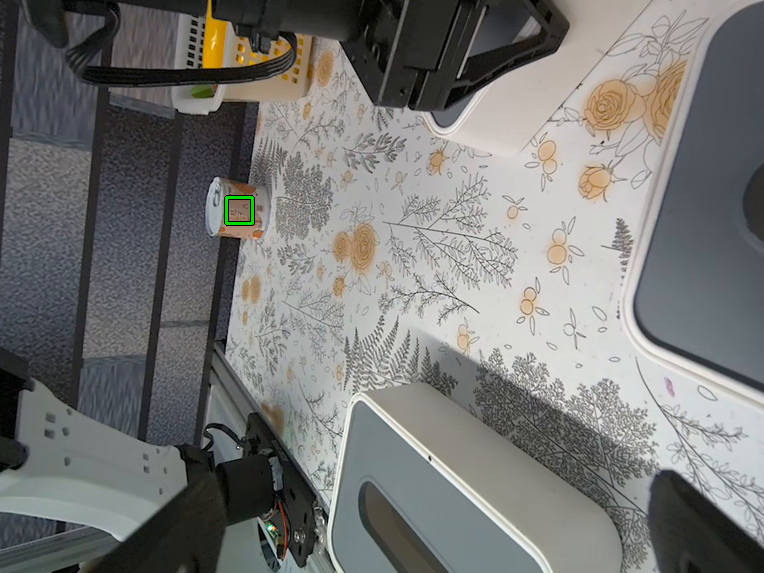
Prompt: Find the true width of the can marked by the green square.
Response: 8.7 cm

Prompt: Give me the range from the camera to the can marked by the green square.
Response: 57.4 cm

